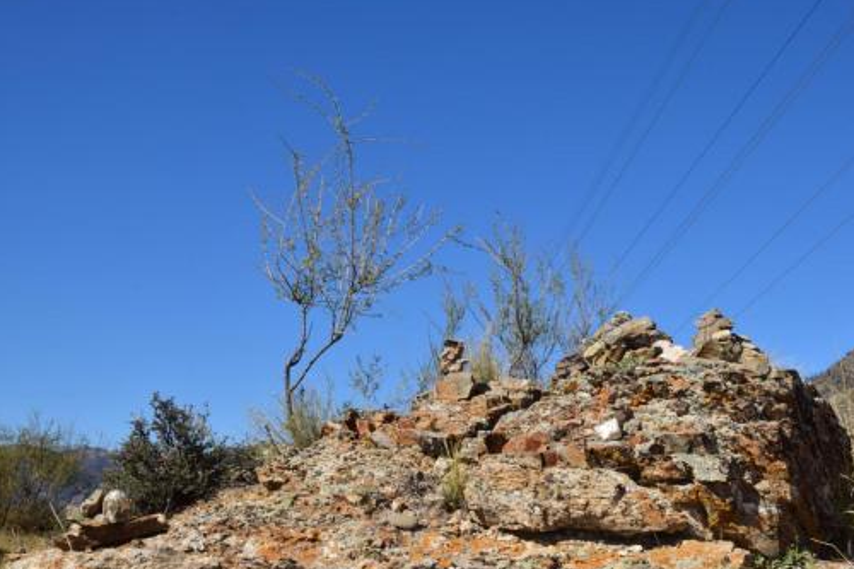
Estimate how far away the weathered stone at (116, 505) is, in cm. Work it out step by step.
Opposite edges: (115, 488), (115, 523)
Real span ~ 31.0 cm
Apparent span = 523 - 488 = 35 px
Focal length ~ 980 px
Depth = focal length * real span / apparent span = 980 * 31.0 / 35 = 868.0 cm
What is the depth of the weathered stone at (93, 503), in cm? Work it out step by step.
Opposite edges: (80, 515), (106, 492)
Real span ~ 31.6 cm
Apparent span = sqrt((106 - 80)**2 + (515 - 492)**2) = 35 px
Depth = focal length * real span / apparent span = 980 * 31.6 / 35 = 884.8 cm
